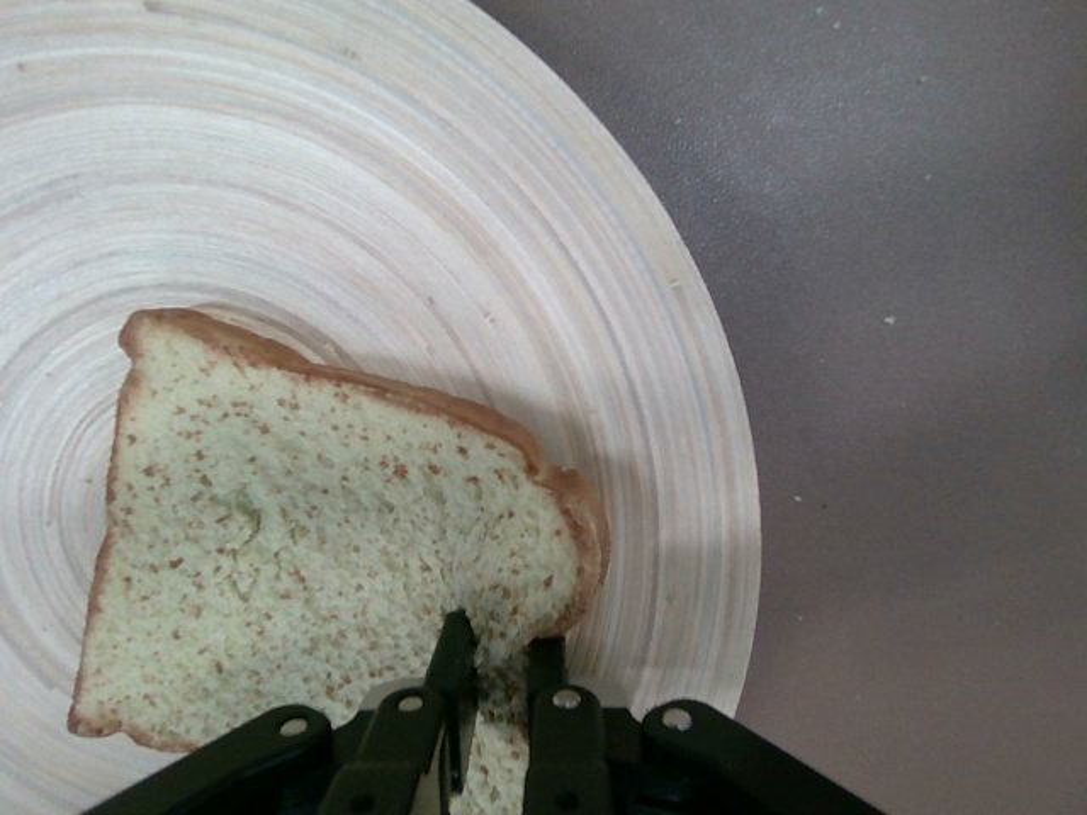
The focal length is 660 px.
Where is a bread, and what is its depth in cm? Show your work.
Pixel: (308, 510)
Edge pixels: (107, 520), (595, 587)
Span in pixels = √((595 - 107)² + (587 - 520)²) = 493 px
Real span ≈ 11.4 cm
Depth = focal length × real span / span in pixels = 660 × 11.4 / 493 = 15.3 cm
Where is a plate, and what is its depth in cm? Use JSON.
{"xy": [367, 179], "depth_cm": 14.7}
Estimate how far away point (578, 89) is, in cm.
17.1
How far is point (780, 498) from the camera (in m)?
0.19
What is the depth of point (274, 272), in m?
0.15
